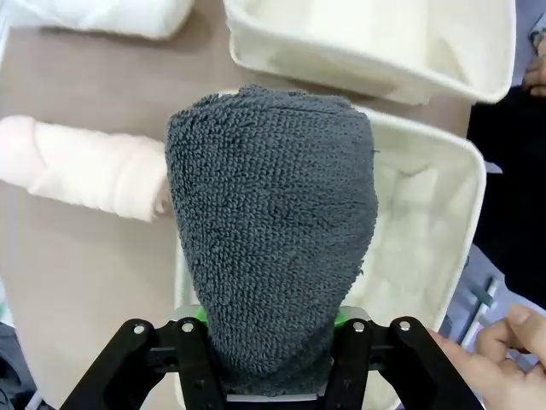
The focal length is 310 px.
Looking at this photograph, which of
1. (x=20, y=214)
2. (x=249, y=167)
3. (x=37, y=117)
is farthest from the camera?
(x=20, y=214)

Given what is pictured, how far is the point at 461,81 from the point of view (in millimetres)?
226

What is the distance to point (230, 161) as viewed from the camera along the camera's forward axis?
8.2 cm

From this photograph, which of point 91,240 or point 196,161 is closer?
point 196,161

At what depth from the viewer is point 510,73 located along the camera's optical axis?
17.1cm

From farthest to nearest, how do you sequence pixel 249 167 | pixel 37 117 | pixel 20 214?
pixel 20 214 > pixel 37 117 > pixel 249 167

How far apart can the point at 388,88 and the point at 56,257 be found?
41.4 cm

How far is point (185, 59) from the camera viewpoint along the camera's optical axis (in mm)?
272

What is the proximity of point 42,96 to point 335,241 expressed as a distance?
0.361 m

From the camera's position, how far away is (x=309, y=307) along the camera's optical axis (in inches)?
3.69

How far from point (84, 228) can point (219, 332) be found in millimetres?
293

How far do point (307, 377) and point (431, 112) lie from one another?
1.030ft

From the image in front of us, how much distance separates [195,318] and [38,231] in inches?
13.06

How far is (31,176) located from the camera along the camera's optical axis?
22.7 centimetres

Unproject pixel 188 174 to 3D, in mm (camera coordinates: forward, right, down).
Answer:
(84, -24, -10)

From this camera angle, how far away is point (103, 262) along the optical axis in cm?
32.2

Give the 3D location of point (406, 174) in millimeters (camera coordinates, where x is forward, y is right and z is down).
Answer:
(302, 138, -38)

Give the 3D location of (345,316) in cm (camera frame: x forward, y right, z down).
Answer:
(11.4, 2.8, 4.1)

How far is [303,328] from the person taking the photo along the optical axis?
0.311ft

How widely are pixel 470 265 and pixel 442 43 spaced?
1618 mm

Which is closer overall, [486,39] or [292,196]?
[292,196]

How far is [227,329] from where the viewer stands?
94mm

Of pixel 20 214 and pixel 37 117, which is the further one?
pixel 20 214
